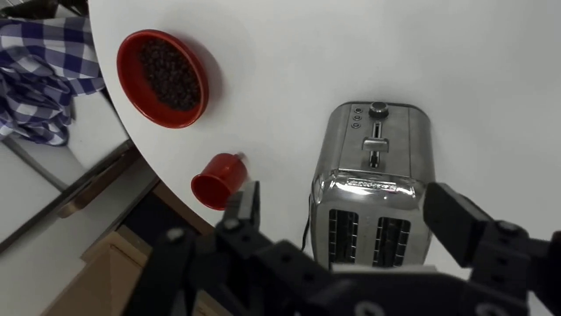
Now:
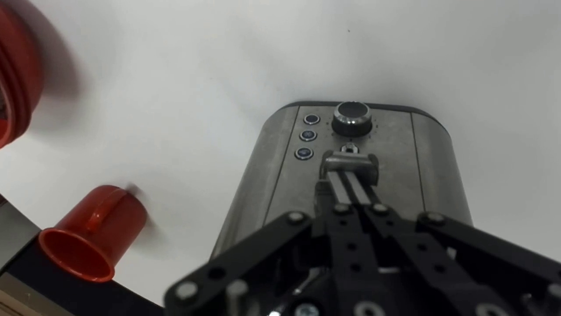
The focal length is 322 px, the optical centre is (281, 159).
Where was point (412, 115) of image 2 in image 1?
[409, 108]
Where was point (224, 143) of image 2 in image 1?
[303, 124]
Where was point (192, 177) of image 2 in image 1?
[280, 146]
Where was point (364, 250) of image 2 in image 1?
on the gripper
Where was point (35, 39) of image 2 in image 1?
[203, 67]
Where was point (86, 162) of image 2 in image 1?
[214, 138]
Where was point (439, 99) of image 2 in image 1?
[424, 98]
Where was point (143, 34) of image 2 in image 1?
[266, 65]
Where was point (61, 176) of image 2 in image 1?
[194, 147]
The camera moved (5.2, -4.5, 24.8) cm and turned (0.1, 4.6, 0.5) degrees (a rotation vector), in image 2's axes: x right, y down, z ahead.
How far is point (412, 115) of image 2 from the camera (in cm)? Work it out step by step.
In image 1: (409, 108)
Lens distortion: small
Without the rotation = (409, 108) rotated by (-0.1, -4.6, -0.5) degrees = (379, 109)
Shift in x = 379 - 412 = -33 px
Pixels from centre = 379 - 281 = 98 px
Depth = (focal length * move right - pixels from centre * move ahead) / shift = (322 * 5.2 - 98 * 24.8) / (-33) = (1674.4 - 2430.4) / (-33) = -756 / (-33) = 22.9 cm
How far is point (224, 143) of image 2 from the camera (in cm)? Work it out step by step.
In image 1: (303, 124)
Lens distortion: small
Without the rotation = (303, 124) rotated by (-0.1, -4.6, -0.5) degrees = (277, 125)
Shift in x = 277 - 224 = 53 px
Pixels from centre = 277 - 281 = -4 px
Depth = (focal length * move right - pixels from centre * move ahead) / shift = (322 * 5.2 - (-4) * 24.8) / 53 = (1674.4 - (-99.2)) / 53 = 1773.6 / 53 = 33.5 cm
